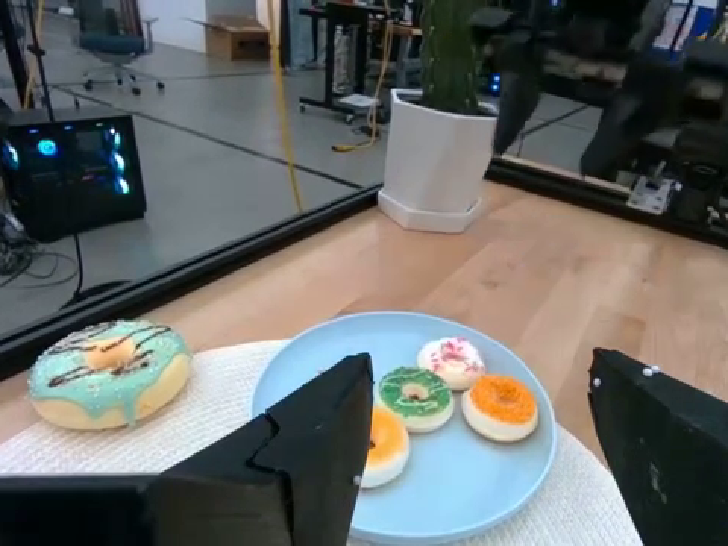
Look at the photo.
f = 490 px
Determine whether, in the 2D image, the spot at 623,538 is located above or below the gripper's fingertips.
below

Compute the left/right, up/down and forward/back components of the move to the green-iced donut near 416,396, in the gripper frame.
left by 0.8 inches, down by 4.9 inches and forward by 6.9 inches

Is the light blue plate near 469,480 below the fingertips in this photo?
yes

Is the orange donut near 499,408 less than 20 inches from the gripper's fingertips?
yes

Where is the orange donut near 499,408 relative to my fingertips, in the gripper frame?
right by 1.3 inches, down by 5.0 inches and forward by 6.5 inches

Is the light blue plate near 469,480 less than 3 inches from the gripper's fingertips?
no

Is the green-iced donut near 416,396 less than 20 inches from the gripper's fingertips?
yes

